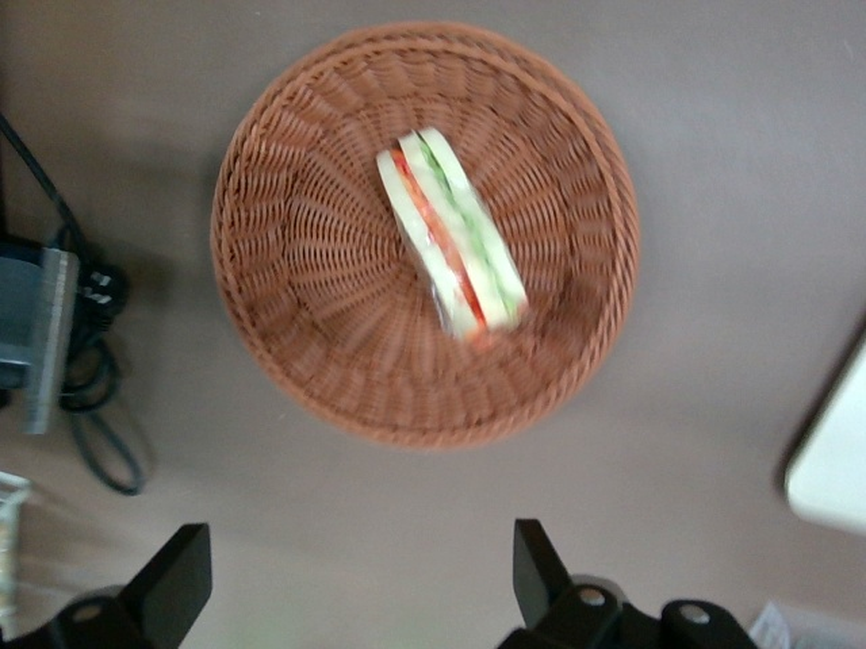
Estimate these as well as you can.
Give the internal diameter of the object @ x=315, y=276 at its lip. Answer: Approximately 0.27 meters.
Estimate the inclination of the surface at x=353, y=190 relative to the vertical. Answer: Approximately 80°.
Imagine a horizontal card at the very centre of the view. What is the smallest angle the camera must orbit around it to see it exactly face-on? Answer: Approximately 19°.
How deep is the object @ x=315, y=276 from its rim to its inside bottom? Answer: Approximately 0.05 meters.
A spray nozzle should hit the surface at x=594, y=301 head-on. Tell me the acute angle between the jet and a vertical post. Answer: Approximately 65°.
